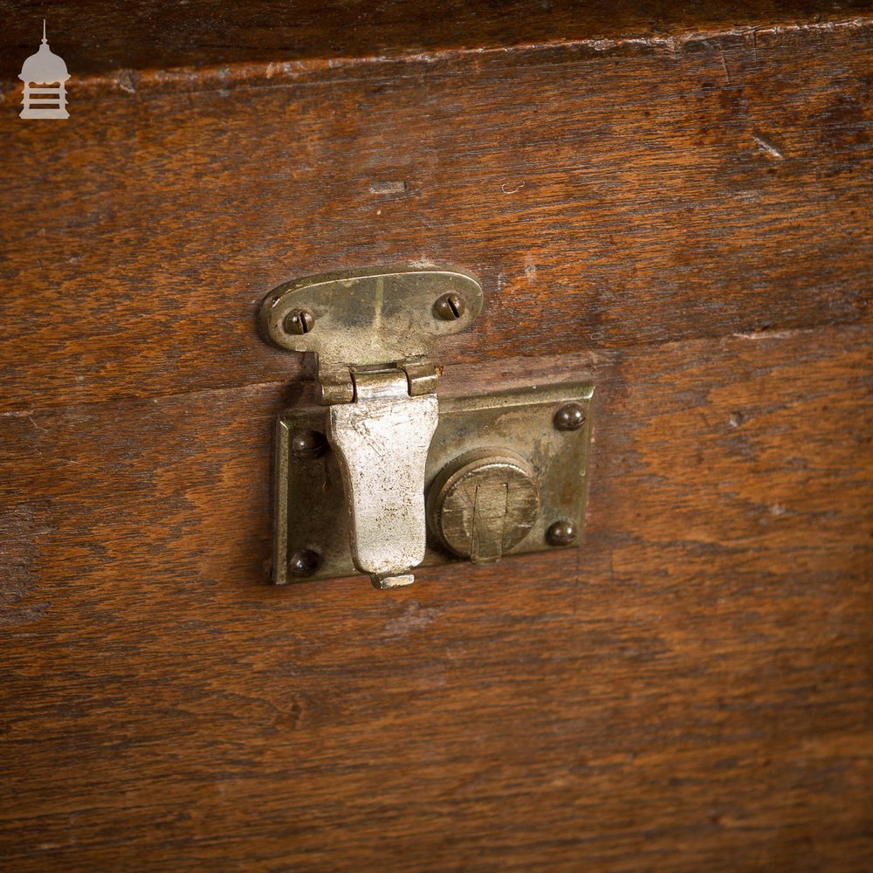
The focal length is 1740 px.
Actual length of the brass strike plate at 457,435, please. Answer in cm. Return JSON.
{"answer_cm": 5.5}
Edge to edge, how wide is the brass latch? Answer in cm. Return JSON.
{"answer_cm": 5.8}
how long is the latch hinge
Answer in cm. Return JSON.
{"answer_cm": 5.1}
How much distance lies between the brass strike plate at 457,435 and the round brass knob at 484,503, point to point? Answer in cm. Return JSON.
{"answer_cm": 1.3}
